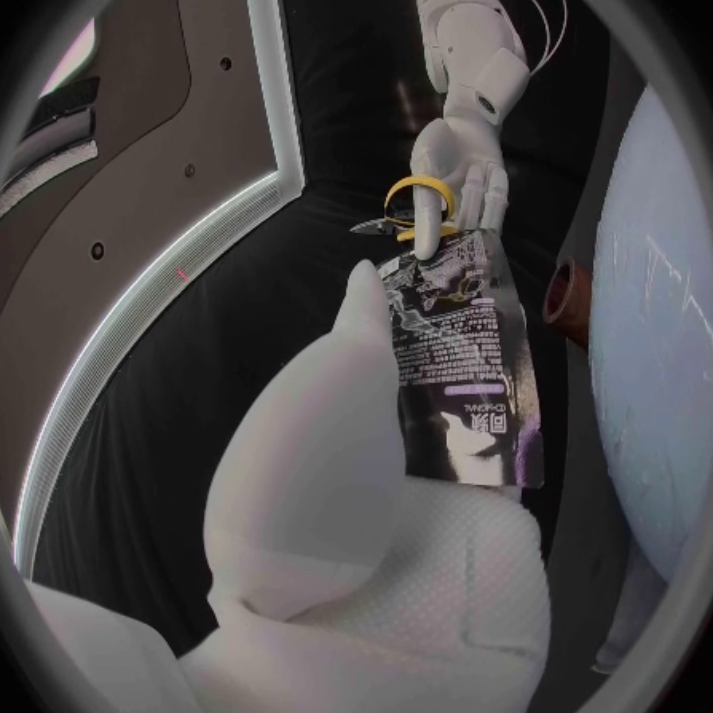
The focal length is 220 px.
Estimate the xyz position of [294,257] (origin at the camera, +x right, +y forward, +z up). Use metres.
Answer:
(-0.310, 1.017, 0.398)

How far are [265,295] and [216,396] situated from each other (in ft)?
1.357

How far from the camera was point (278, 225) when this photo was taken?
1.192 meters

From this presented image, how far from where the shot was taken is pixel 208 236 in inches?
38.70

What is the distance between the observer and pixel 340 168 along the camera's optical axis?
1.171m

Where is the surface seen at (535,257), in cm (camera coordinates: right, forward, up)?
(85.6, 79.5, 37.7)

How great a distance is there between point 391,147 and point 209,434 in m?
1.318

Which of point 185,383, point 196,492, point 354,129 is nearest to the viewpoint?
point 196,492

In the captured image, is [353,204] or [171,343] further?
[353,204]

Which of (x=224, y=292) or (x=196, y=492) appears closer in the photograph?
(x=196, y=492)

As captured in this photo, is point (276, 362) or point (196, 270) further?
point (196, 270)

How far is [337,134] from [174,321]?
122.4 cm

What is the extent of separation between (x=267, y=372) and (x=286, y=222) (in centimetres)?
86.7

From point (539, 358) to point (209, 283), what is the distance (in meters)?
1.529

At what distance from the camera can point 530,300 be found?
2.394ft

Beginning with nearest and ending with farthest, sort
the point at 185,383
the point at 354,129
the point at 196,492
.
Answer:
the point at 196,492, the point at 185,383, the point at 354,129

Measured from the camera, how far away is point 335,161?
1152 millimetres

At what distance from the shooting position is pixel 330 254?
999 millimetres

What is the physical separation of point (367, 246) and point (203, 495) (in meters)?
1.054

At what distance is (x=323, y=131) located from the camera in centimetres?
103.9

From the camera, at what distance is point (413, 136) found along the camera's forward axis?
0.836 m

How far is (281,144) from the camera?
3.515ft

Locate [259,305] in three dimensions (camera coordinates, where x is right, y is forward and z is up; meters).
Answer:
(-0.421, 0.875, 0.178)
